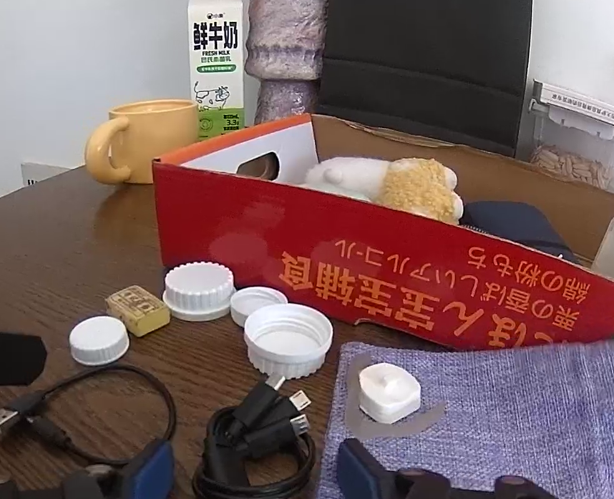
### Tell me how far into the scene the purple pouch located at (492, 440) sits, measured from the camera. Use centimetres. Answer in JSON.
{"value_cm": 17.1}

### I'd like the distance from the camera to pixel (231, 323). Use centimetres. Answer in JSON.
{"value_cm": 23.9}

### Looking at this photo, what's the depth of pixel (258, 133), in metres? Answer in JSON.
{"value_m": 0.362}

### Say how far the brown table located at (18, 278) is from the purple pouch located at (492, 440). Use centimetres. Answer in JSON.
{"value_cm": 29.9}

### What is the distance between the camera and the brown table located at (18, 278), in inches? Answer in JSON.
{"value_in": 10.7}

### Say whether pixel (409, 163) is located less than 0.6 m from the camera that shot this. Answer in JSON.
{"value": true}

